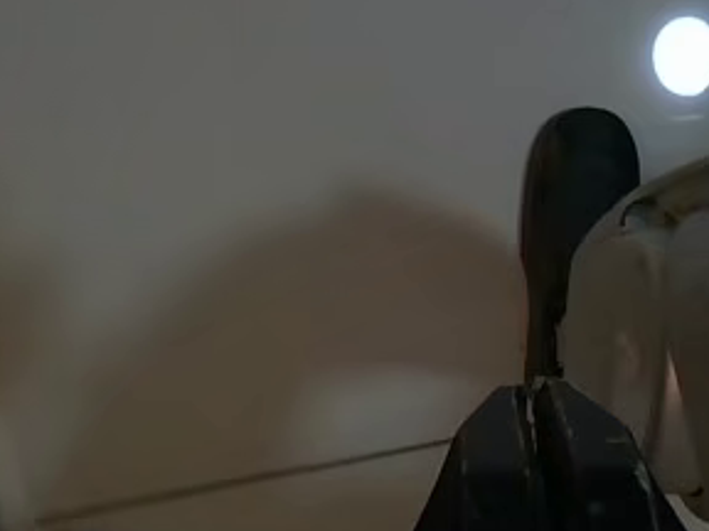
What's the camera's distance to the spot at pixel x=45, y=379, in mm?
605 mm, roughly.
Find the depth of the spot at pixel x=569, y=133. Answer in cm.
Roughly 57.9 cm.
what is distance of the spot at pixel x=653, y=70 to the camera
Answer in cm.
Approximately 58.5 cm.
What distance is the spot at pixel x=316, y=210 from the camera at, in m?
It's roughly 0.602 m from the lens.
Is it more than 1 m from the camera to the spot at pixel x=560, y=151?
no
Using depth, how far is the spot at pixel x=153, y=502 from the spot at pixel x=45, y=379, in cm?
Roughly 9.6 cm.
